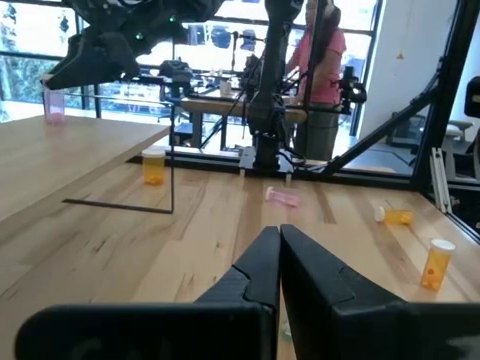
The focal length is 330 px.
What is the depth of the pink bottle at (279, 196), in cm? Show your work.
True size ≈ 6.9 cm
Edge pixels: (265, 193), (299, 201)
Apparent size = √((299 - 265)² + (201 - 193)²) = 35 px
Distance from the camera = focal length · true size / apparent size = 330 · 6.9 / 35 = 65.1 cm
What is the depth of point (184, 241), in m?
0.463
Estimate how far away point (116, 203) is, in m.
0.557
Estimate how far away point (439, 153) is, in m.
0.704
